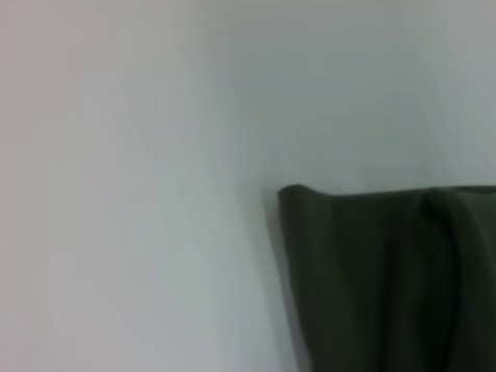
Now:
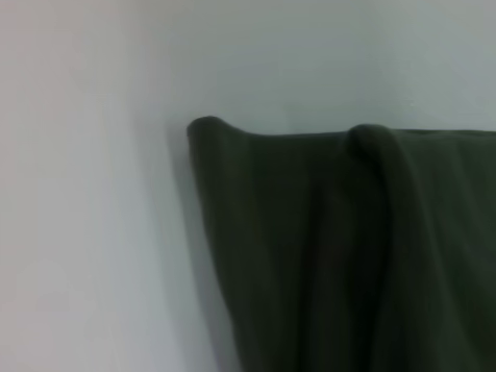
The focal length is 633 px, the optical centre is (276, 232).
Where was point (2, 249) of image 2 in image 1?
[133, 298]
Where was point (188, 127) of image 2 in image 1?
[278, 193]
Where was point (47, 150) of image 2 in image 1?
[166, 214]
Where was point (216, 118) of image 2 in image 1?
[302, 186]
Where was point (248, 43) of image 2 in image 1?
[328, 113]
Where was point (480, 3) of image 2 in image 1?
out of view
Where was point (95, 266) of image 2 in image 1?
[206, 312]
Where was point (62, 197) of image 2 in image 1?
[178, 253]
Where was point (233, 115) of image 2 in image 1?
[317, 177]
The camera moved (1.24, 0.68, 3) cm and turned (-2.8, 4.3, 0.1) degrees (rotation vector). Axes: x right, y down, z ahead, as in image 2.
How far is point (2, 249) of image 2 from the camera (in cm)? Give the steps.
Match in image 1: (133, 298)
Lens distortion: small
Corrected for the turn = (133, 298) rotated by (2.8, -4.3, -0.1) degrees = (83, 268)
Shift in x = 83 − 2 = 81 px
Pixels from centre = 83 − 276 = -193 px
Depth = (focal length × move right − pixels from centre × move ahead) ÷ shift = (633 × 1.24 − (-193) × 3) ÷ 81 = (784.92 − (-579)) ÷ 81 = 1363.92 ÷ 81 = 16.8 cm
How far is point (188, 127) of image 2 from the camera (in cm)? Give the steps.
Match in image 1: (278, 193)
Lens distortion: small
Corrected for the turn = (278, 193) rotated by (2.8, -4.3, -0.1) degrees = (230, 162)
Shift in x = 230 − 188 = 42 px
Pixels from centre = 230 − 276 = -46 px
Depth = (focal length × move right − pixels from centre × move ahead) ÷ shift = (633 × 1.24 − (-46) × 3) ÷ 42 = (784.92 − (-138)) ÷ 42 = 922.92 ÷ 42 = 22.0 cm
